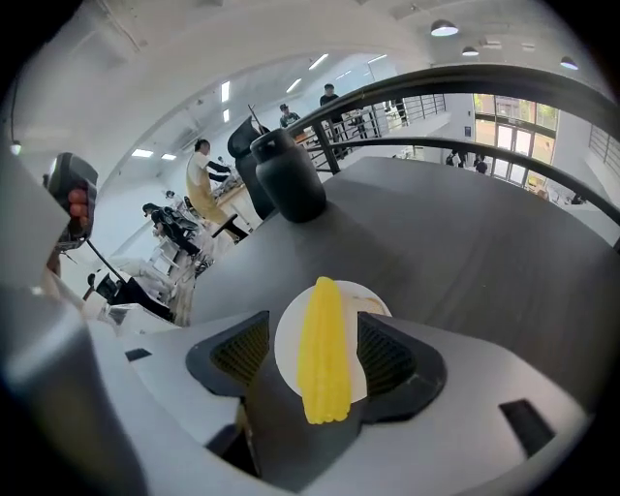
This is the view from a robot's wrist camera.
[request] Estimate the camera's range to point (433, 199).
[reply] 8.8 inches.
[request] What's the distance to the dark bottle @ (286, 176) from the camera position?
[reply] 11.3 inches.
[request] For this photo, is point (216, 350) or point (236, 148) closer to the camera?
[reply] Point (216, 350).
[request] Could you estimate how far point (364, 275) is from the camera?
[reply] 7.9 inches.
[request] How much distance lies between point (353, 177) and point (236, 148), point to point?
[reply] 32.2 inches.
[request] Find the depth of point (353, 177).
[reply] 15.9 inches.
